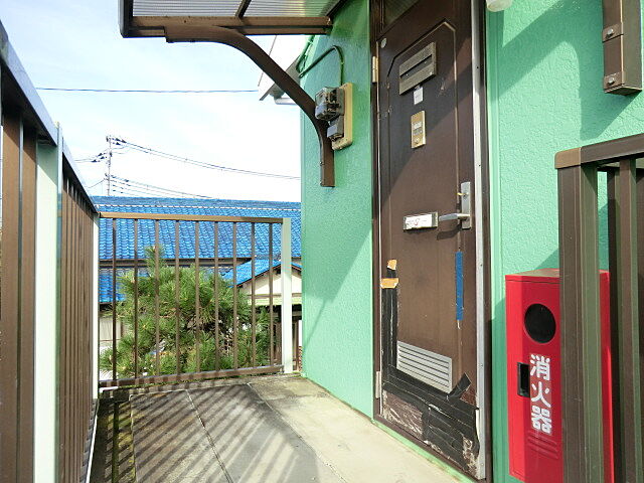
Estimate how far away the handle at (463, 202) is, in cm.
171.3
